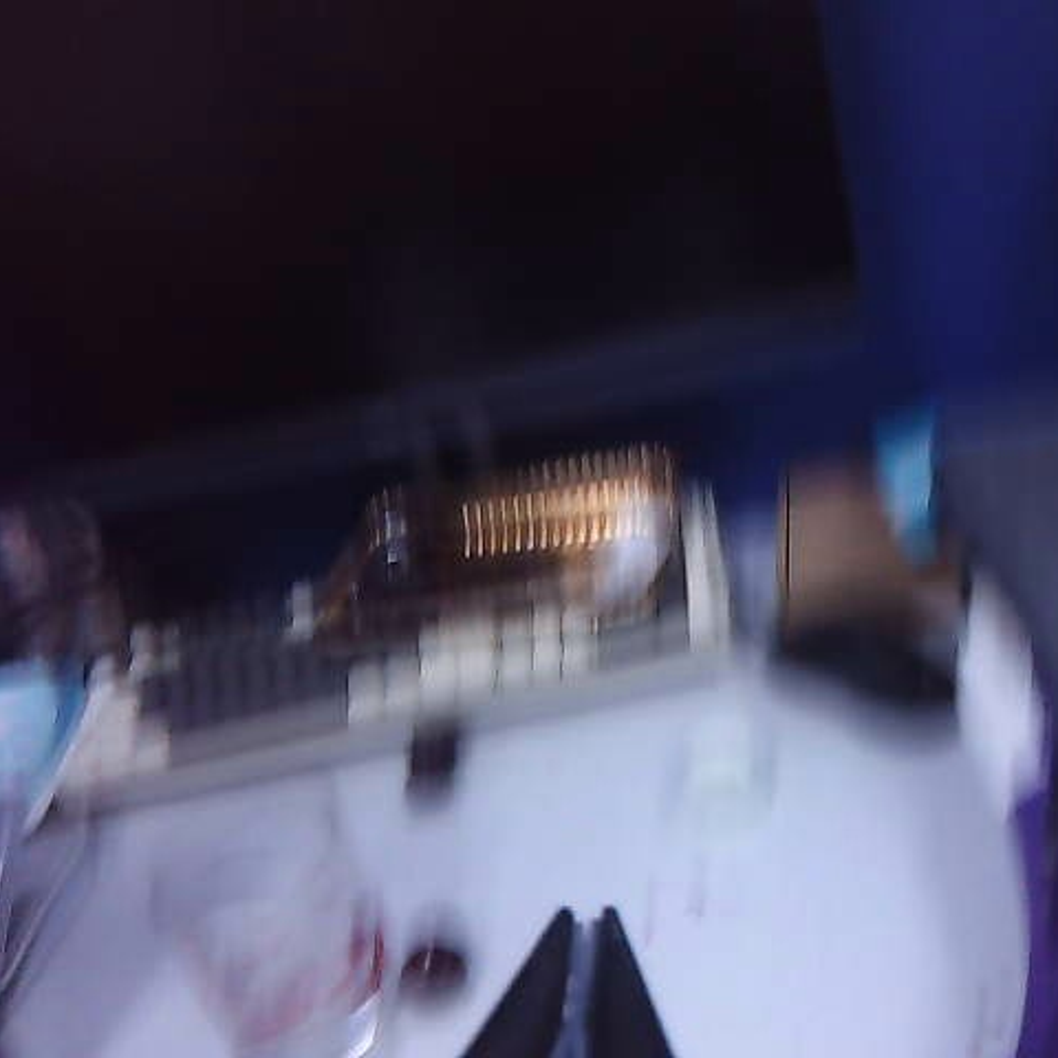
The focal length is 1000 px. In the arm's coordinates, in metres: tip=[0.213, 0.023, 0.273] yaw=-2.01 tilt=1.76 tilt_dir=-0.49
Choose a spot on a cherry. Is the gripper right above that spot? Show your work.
Cherry: at (435, 964)
Spot straight below the gripper: below the picture
Error right in the picture ≈ -0.166 m
Error up in the picture ≈ 0.277 m
Picture right, in the arm's axes = (cos(yaw), sin(yaw)) = (cos(-2.01), sin(-2.01)) = (-0.425, -0.905)
Picture up, in the arm's axes = (-sin(yaw), cos(yaw)) = (0.905, -0.425)
Move = error right × picture right + error up × picture up = -0.166 × (-0.425, -0.905) + 0.277 × (0.905, -0.425) = (0.321, 0.033) m
New position = tip + move = (0.213, 0.023) + (0.321, 0.033) = (0.534, 0.056) m
Length of the move = √(0.321² + 0.033²) = 0.323 m
Lined up (within 0.02 m)? 0.323 ≥ 0.02, so no
